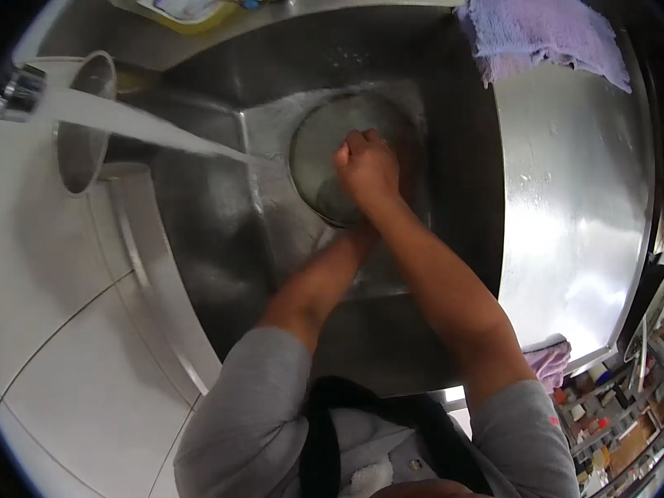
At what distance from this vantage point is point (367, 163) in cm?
31.8

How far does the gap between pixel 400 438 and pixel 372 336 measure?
0.45 metres

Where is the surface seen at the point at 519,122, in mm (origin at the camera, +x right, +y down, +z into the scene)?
(193, -135, 188)

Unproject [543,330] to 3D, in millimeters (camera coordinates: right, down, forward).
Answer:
(325, 128, 278)

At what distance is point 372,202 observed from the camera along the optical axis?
0.32m

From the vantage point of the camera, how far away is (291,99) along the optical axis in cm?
47.7

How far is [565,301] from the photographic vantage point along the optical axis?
0.26 metres

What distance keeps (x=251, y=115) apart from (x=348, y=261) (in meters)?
0.39

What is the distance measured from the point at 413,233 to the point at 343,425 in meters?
0.22

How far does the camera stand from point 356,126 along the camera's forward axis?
474 mm

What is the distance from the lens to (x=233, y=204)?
18.80 inches

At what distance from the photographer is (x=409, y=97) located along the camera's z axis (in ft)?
1.45

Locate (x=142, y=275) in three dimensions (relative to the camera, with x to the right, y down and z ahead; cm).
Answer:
(-28.8, 3.9, 30.5)

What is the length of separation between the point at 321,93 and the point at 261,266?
401 millimetres

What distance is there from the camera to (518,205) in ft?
0.73

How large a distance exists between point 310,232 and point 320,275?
0.31m

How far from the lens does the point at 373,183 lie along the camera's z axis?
0.32 metres
